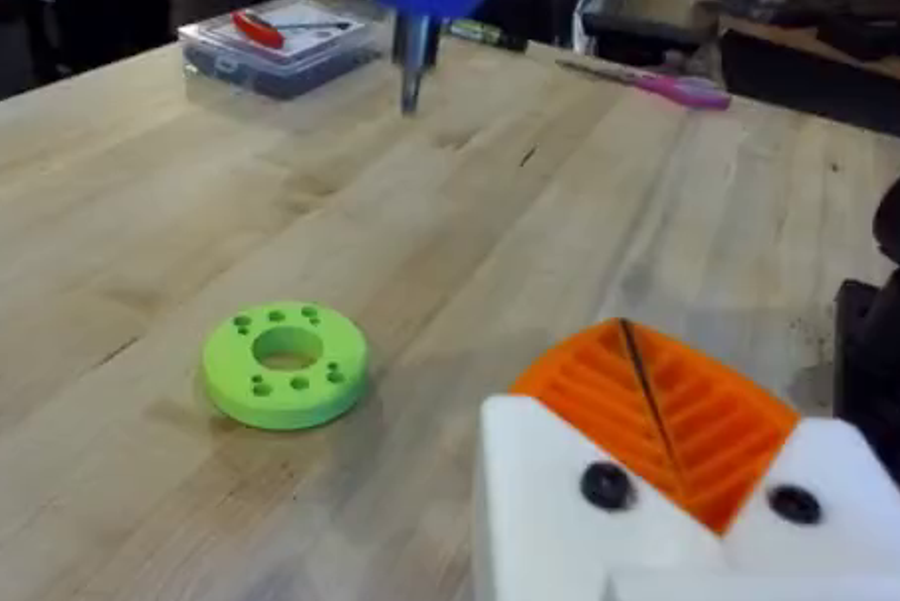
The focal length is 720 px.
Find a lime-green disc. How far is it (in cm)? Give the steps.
Pixel: (286, 352)
Edges: (203, 365), (365, 365)
Size in pixels = 365 − 203 = 162 px
Actual size ≈ 8.4 cm
Distance from the camera = focal length × actual size ÷ size in pixels = 720 × 8.4 ÷ 162 = 37.3 cm
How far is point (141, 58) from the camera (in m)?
0.743
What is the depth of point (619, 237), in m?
0.575
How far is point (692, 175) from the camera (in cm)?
68.5
